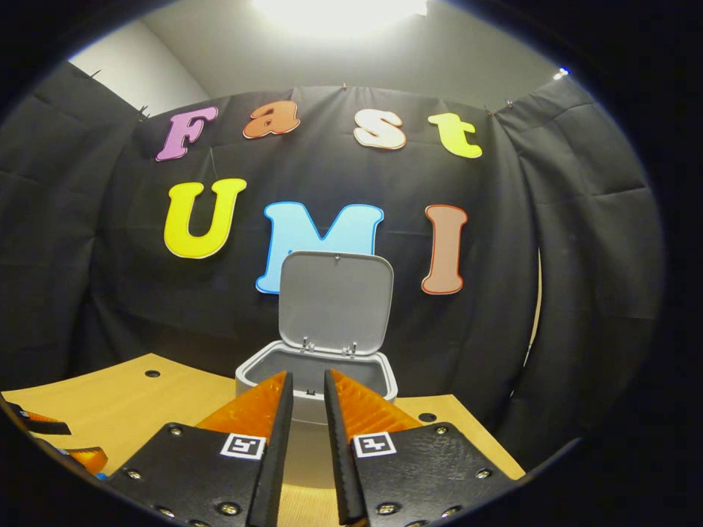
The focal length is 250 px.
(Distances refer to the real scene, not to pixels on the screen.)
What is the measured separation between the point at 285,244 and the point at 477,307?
0.649 meters

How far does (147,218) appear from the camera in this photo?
0.604 meters

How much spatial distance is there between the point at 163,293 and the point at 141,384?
367 millimetres

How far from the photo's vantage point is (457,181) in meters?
0.702

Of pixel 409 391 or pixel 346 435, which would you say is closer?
pixel 346 435

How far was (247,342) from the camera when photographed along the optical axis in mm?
631

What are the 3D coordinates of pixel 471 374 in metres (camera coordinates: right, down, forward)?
(0.451, 0.429, 0.683)

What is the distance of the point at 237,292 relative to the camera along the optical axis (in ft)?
2.071

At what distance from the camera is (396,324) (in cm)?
67.7

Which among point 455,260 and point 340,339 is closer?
point 340,339

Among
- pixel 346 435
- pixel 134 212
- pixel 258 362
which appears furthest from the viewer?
pixel 134 212

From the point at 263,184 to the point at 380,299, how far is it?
537mm

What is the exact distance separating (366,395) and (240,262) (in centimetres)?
62.8

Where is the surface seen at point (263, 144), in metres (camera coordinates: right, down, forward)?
(-0.279, -0.471, 0.683)

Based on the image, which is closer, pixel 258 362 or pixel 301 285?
pixel 258 362

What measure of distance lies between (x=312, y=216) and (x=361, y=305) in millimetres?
364

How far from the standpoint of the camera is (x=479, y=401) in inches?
25.58

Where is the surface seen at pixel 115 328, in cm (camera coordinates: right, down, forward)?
(-91.9, 29.5, 54.9)

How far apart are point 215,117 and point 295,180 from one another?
543 mm

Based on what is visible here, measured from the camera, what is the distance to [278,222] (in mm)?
641

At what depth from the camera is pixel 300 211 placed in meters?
0.645

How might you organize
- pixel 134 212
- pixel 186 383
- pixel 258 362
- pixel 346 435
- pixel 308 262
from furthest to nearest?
pixel 134 212 → pixel 186 383 → pixel 308 262 → pixel 258 362 → pixel 346 435

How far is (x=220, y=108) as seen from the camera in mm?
682
